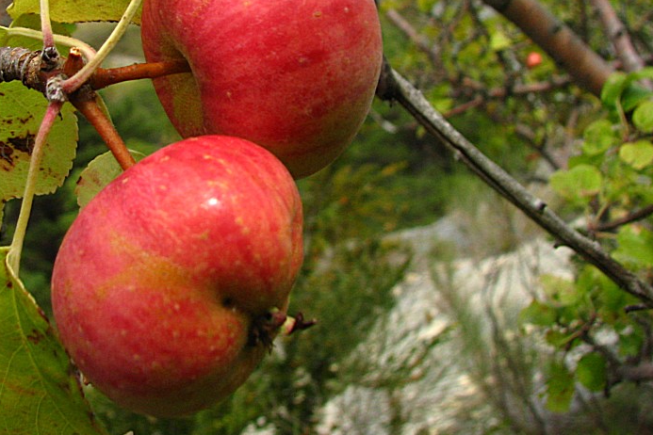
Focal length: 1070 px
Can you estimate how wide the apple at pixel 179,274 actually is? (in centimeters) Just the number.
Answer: 6.0
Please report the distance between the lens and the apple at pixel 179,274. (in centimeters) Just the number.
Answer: 21.7
